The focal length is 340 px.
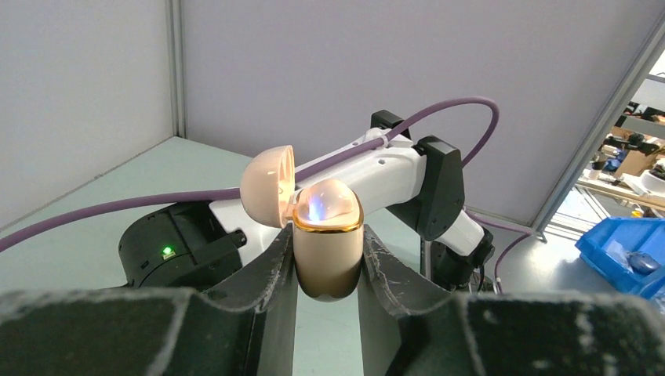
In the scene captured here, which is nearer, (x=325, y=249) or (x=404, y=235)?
(x=325, y=249)

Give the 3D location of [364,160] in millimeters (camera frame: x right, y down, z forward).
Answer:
(24, -23, 283)

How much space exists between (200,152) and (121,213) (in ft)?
0.98

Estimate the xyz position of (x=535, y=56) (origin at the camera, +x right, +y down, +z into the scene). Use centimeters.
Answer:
(42.6, -27.9, 71.0)

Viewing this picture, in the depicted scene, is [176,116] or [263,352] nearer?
[263,352]

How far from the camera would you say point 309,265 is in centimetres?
10.1

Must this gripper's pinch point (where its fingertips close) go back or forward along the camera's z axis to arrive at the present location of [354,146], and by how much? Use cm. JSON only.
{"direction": "forward", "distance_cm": 15.3}

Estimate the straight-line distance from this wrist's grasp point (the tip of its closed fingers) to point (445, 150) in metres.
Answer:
0.17

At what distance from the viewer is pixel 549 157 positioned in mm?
800

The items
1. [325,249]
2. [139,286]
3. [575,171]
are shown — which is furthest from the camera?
[575,171]

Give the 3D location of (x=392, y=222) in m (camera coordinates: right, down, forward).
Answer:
(0.134, 0.080, 0.787)

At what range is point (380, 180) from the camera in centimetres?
28.0

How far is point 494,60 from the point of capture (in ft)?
2.40

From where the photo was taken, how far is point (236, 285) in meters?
0.08

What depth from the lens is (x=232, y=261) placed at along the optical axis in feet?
0.68

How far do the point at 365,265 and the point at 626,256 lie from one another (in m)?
0.99

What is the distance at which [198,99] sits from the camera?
3.082 ft

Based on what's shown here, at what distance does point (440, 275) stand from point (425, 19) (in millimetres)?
536

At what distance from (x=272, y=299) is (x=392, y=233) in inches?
27.22

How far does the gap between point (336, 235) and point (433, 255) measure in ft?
2.02

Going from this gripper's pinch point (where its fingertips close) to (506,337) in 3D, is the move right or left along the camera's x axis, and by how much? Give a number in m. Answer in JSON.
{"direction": "right", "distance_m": 0.018}

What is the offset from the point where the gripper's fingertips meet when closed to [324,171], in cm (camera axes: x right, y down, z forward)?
(-0.7, -3.2, 12.4)

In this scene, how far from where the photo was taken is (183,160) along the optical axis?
2.770ft

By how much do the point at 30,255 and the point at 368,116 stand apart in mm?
712

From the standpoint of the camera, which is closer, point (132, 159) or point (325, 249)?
point (325, 249)

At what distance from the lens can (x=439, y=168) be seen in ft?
0.95

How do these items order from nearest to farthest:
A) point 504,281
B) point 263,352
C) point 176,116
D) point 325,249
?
point 263,352
point 325,249
point 504,281
point 176,116
